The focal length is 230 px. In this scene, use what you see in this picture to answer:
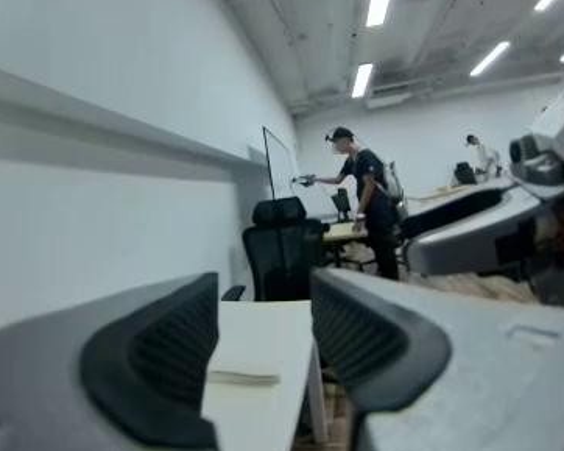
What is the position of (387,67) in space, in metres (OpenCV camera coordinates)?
(2.041, -2.759, 3.536)

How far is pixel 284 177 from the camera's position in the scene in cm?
218.1

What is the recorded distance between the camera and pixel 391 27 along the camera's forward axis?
2.423 metres

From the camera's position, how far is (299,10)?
1910 millimetres

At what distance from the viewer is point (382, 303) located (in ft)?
0.242

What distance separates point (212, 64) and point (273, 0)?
3.866ft

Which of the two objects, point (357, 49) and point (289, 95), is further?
point (289, 95)

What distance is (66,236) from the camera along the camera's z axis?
0.550 metres

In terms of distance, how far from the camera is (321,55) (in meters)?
2.884

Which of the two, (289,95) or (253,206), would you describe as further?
(289,95)

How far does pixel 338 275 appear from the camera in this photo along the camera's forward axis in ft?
0.338

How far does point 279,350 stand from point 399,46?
4300 millimetres

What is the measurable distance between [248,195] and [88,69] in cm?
165.4

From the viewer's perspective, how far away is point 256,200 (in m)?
2.238

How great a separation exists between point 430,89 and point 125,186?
5616 millimetres

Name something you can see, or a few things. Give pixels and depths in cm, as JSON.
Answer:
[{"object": "pale case", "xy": [243, 378], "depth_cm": 54.6}]

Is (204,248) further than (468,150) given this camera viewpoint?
No

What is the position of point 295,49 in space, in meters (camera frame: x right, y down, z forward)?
(0.239, -2.353, 2.604)
